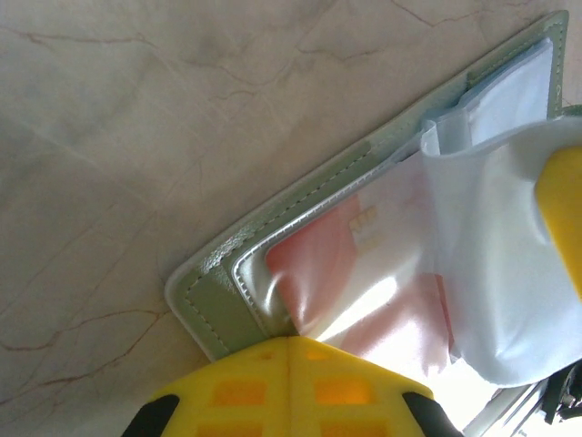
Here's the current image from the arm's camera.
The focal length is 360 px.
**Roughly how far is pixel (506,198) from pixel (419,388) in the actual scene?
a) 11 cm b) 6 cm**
b) 6 cm

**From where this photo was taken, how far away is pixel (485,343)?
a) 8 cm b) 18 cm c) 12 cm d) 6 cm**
c) 12 cm

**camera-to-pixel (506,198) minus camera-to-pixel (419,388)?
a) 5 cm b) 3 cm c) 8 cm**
b) 3 cm

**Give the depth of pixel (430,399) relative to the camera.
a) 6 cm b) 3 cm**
a) 6 cm

